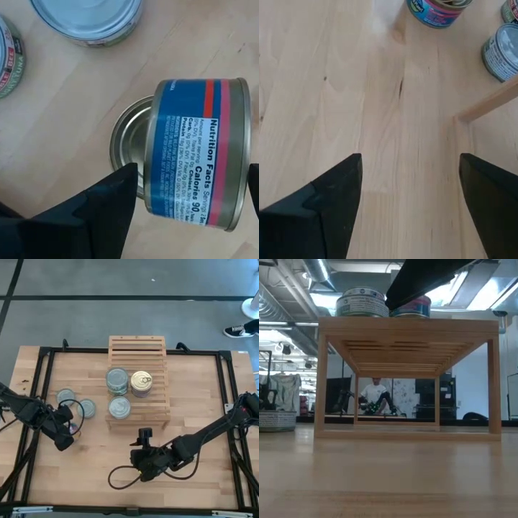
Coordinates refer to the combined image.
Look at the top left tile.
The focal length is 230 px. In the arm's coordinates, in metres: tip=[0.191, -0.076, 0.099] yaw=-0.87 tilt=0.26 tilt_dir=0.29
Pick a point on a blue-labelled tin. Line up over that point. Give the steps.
Blue-labelled tin: pixel (196, 165)
Where the gripper would land: (186, 172)
Error right in the image ≈ 0.002 m
Error up in the image ≈ 0.006 m
Image right, in the arm's axes = (cos(yaw), sin(yaw)) = (cos(-0.87), sin(-0.87)) = (0.645, -0.764)
Image up, in the arm's axes = (-sin(yaw), cos(yaw)) = (0.764, 0.645)
Move = error right × image right + error up × image up = 0.002 × (0.645, -0.764) + 0.006 × (0.764, 0.645) = (0.006, 0.002) m
Target = tip + move = (0.191, -0.076) + (0.006, 0.002) = (0.197, -0.074) m
Length of the move = √(0.006² + 0.002²) = 0.006 m
Lined up already (within 0.02 m)? 0.006 < 0.02, so yes
